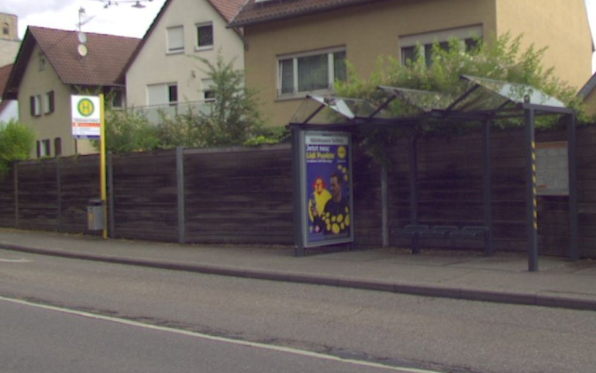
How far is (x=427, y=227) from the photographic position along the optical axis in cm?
1387

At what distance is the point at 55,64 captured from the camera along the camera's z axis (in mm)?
42521

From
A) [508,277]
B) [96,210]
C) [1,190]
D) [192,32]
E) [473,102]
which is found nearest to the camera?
[508,277]

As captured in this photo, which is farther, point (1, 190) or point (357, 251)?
point (1, 190)

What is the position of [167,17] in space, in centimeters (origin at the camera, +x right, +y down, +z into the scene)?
(-629, -803, 3799)

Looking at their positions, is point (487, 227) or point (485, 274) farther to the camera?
point (487, 227)

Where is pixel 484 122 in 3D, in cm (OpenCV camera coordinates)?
(313, -104, 1278)

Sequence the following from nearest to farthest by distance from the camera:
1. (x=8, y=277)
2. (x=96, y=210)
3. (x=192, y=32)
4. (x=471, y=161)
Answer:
1. (x=471, y=161)
2. (x=8, y=277)
3. (x=96, y=210)
4. (x=192, y=32)

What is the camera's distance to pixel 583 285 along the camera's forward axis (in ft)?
30.6

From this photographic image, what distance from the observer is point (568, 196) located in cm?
1178

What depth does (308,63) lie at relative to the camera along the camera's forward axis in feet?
85.2

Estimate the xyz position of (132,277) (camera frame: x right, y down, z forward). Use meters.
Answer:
(-2.86, 1.54, 13.75)

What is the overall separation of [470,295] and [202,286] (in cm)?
452

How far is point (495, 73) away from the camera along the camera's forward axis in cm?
1163

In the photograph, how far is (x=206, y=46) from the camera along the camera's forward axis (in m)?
37.3

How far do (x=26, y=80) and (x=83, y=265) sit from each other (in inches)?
1322

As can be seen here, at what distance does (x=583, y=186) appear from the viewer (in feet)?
38.0

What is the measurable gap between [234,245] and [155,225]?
2.41 m

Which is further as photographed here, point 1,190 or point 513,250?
point 1,190

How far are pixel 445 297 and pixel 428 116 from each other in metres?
4.22

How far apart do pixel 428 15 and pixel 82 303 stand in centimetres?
1471

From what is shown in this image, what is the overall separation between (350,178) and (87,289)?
511cm

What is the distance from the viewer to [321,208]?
1392 centimetres
